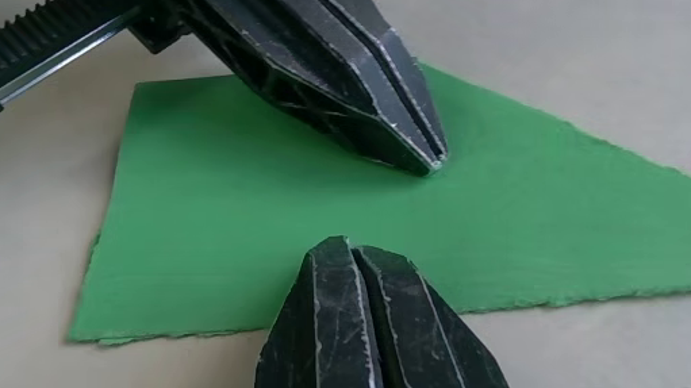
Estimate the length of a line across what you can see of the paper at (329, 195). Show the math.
Actual size ~ 13.0 cm
Edges: (107, 214), (667, 168)
Apparent size = sqrt((667 - 107)**2 + (214 - 168)**2) = 562 px
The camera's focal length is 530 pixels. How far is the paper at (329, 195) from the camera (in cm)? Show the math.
Distance from the camera = focal length * actual size / apparent size = 530 * 13.0 / 562 = 12.3 cm
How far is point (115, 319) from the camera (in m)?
0.11
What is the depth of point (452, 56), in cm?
14.9
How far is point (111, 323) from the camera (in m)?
0.11
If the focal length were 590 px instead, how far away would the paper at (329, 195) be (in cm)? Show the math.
Distance from the camera = focal length * actual size / apparent size = 590 * 13.0 / 562 = 13.6 cm
